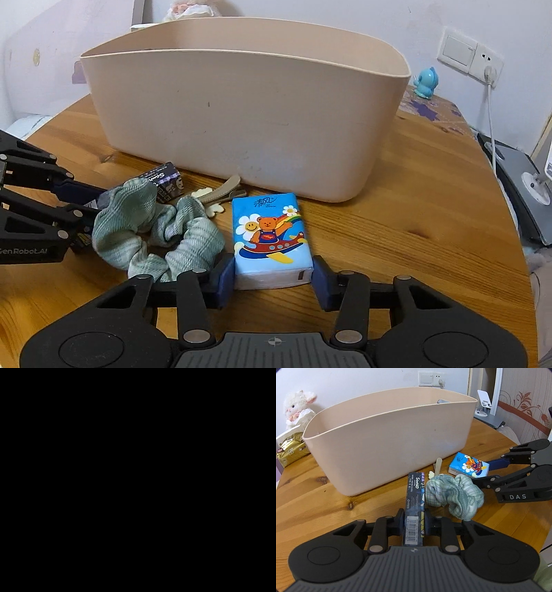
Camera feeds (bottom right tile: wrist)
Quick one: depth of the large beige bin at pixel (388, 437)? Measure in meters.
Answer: 0.137 meters.
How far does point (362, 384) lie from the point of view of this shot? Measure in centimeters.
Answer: 41.4 centimeters.
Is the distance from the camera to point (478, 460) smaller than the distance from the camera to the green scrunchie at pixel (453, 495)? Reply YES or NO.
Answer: NO.
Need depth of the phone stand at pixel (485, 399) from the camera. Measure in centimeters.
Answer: 50.5 centimeters.
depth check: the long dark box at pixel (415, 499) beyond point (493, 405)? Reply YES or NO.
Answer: NO.
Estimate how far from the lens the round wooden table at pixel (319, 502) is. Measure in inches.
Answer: 7.2 inches.
